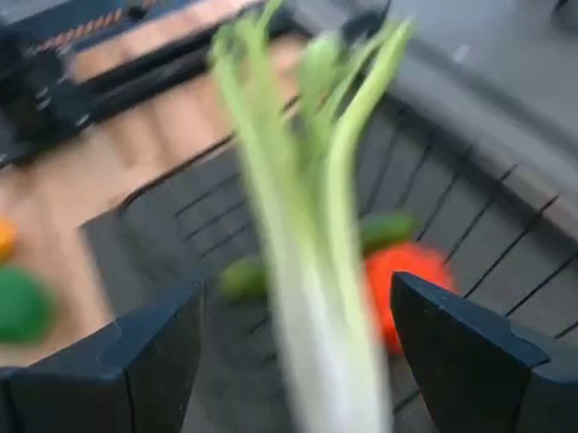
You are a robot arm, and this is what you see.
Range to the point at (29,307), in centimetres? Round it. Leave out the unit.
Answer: 31
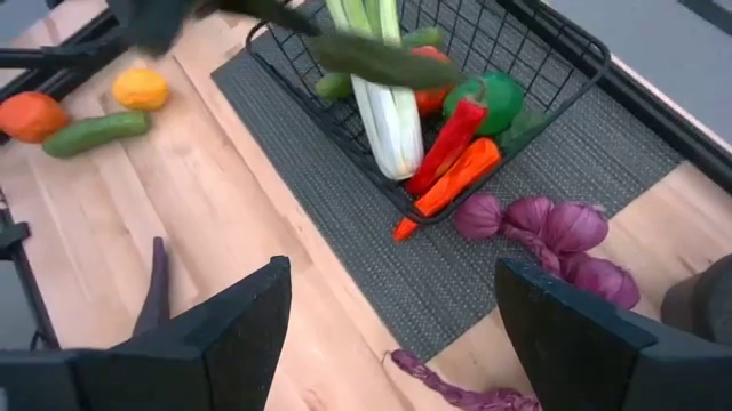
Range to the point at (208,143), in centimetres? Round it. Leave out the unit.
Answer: 51
